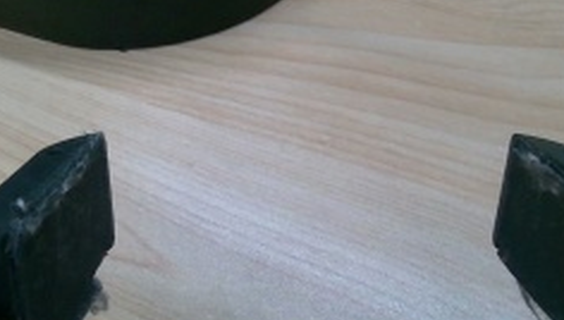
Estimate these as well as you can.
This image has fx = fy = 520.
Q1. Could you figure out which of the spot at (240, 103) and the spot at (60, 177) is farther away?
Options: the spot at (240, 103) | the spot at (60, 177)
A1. the spot at (240, 103)

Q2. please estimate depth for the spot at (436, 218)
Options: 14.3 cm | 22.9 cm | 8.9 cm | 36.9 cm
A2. 14.3 cm

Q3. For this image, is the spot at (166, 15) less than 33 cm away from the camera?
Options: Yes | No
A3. Yes

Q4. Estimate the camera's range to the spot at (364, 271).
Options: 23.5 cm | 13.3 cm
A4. 13.3 cm

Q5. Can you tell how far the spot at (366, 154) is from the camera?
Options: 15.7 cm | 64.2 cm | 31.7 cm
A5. 15.7 cm

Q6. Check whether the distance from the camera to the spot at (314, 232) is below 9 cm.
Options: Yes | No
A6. No

